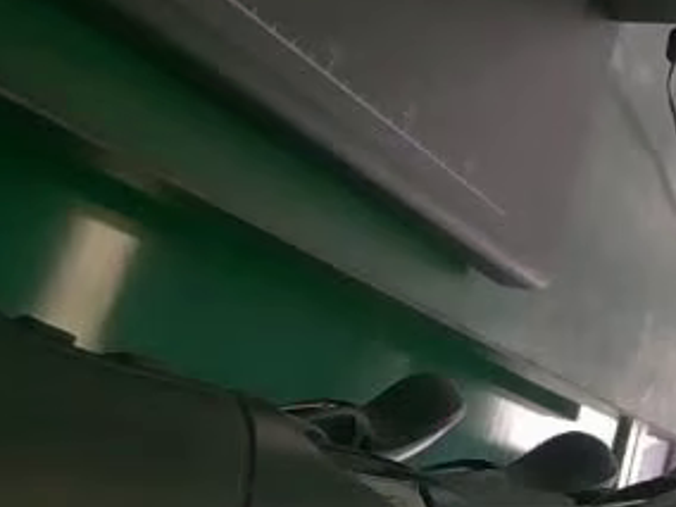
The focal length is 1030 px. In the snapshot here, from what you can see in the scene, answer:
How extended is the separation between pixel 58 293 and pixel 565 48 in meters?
0.251

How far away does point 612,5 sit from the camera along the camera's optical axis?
498 millimetres

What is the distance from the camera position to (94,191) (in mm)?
353

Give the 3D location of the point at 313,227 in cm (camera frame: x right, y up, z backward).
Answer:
(-0.7, 1.0, -40.6)

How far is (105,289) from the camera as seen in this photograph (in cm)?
36.5

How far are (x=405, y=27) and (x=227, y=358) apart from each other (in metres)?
0.142

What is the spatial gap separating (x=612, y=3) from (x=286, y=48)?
0.743ft

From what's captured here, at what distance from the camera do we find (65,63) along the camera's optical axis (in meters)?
0.314

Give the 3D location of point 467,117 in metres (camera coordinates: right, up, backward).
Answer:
(0.054, 0.055, -0.417)

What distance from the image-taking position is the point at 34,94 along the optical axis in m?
0.312

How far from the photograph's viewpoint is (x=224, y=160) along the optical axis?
36.7 cm

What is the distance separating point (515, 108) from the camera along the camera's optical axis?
1.458 ft

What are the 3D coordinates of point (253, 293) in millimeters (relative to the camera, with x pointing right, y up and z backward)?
(-30, -15, -414)

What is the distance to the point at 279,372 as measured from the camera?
436 millimetres

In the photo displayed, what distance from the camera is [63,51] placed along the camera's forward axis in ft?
1.028

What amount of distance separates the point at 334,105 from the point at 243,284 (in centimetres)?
8.8
